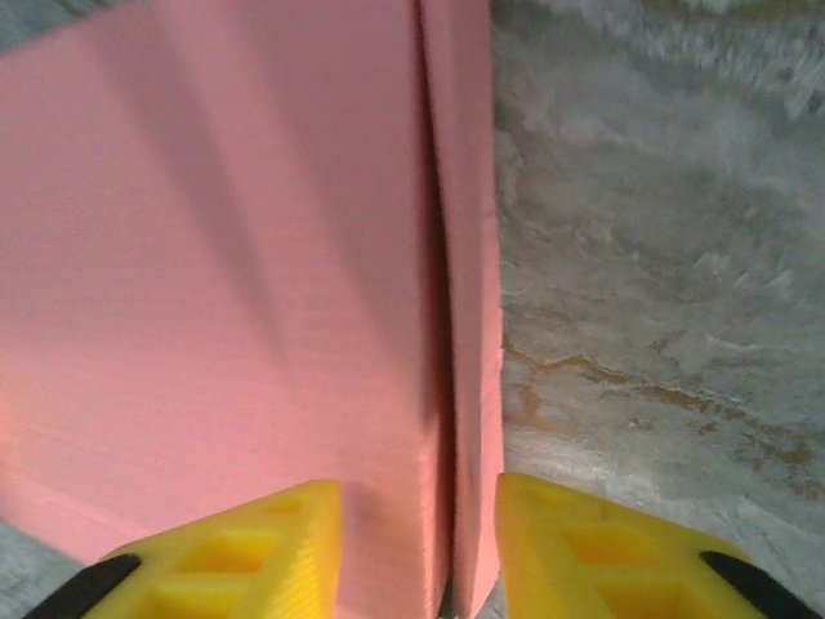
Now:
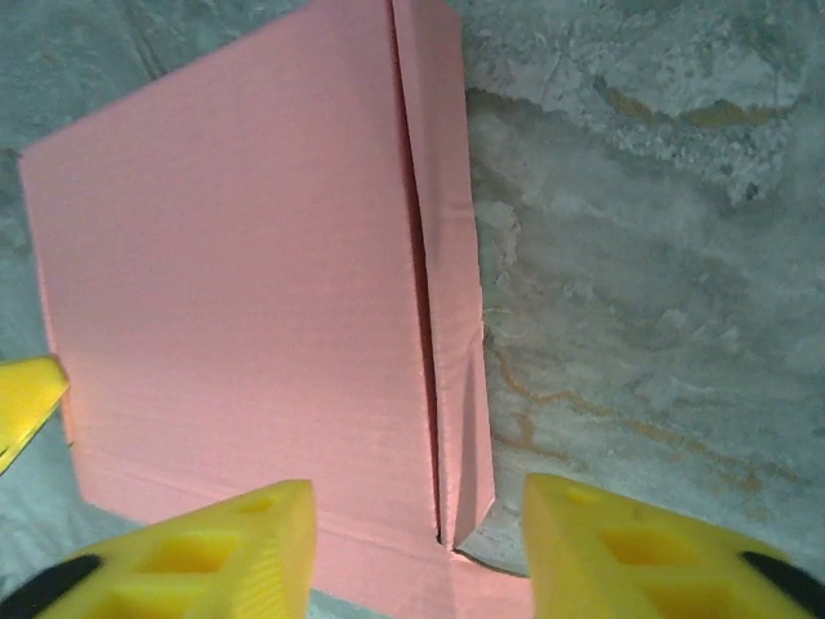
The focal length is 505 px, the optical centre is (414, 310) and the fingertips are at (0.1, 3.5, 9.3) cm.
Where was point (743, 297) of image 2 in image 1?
[799, 234]
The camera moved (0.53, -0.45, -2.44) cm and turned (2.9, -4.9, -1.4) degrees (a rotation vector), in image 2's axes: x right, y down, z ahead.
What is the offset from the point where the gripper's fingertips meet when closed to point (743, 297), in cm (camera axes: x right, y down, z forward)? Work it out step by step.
Match in image 1: (799, 234)
Lens distortion: small
Corrected for the turn = (799, 234) rotated by (-2.9, 4.9, 1.4) degrees = (871, 266)
Shift in x = 871 - 743 = 128 px
Pixels from centre = 871 - 414 = 457 px
Depth = (focal length * move right - pixels from centre * move ahead) / shift = (505 * 0.53 - 457 * (-2.44)) / 128 = (267.65 - (-1115.08)) / 128 = 1382.73 / 128 = 10.8 cm
Right of the camera = (x - centre x) * depth / focal length = (743 - 414) * 10.8 / 505 = 7.0 cm
Down from the camera = (y - centre y) * depth / focal length = (297 - 310) * 10.8 / 505 = -0.3 cm
From the fingertips = (right, down, depth) - fingertips = (7.0, -0.3, 10.8) - (0.1, 3.5, 9.3) = (6.9, -3.8, 1.5) cm
Between the fingers? no
